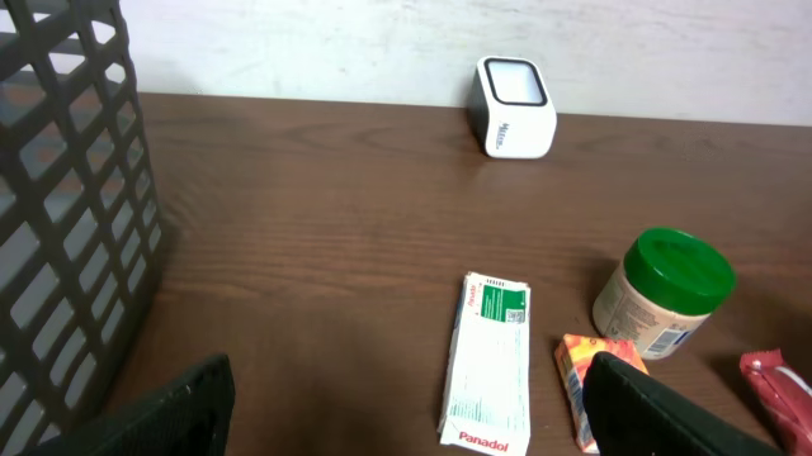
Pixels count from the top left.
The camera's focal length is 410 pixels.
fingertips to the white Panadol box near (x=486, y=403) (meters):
0.184
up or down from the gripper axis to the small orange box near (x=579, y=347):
down
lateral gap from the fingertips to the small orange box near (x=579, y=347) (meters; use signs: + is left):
-0.120
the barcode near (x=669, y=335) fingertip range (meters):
0.270
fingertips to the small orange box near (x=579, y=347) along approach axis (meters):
0.151
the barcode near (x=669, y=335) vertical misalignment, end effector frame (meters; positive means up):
-0.122
